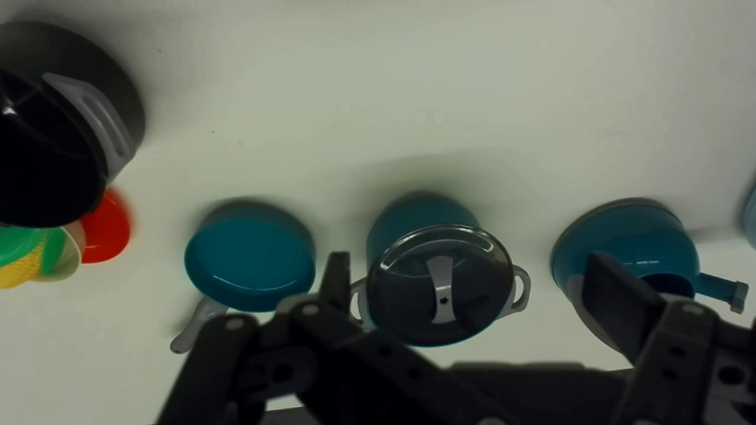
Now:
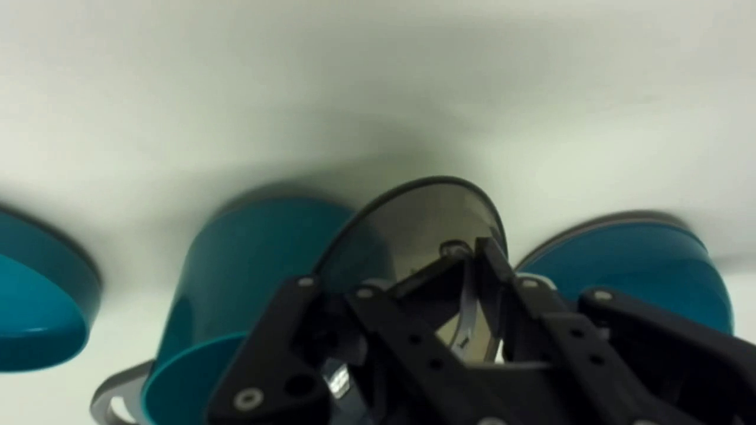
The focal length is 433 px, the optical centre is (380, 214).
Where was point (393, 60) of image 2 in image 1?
[479, 122]
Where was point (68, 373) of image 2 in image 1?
hidden
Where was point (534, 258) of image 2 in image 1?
[567, 233]
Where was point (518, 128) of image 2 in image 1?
[548, 152]
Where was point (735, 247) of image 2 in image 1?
[706, 222]
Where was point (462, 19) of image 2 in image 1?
[514, 100]
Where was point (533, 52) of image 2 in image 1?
[551, 112]
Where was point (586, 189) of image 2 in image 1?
[594, 185]
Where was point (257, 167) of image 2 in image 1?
[407, 181]
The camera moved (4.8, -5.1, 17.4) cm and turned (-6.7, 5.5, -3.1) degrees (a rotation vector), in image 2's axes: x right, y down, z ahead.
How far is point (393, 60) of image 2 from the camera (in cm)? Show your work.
Match in image 1: (479, 122)
Lens distortion: small
Without the rotation = (479, 122) rotated by (6.7, -5.5, 3.1) degrees = (445, 74)
Shift in x = 445 - 393 = 52 px
Pixels from centre = 445 - 380 = 65 px
Depth = (focal length · move right - pixels from centre · move ahead) / shift = (433 · 4.8 - 65 · 17.4) / 52 = (2078.4 - 1131) / 52 = 947.4 / 52 = 18.2 cm
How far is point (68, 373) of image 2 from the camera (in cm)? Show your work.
Match in image 1: hidden, so can't triangulate
Depth ≈ 30.5 cm
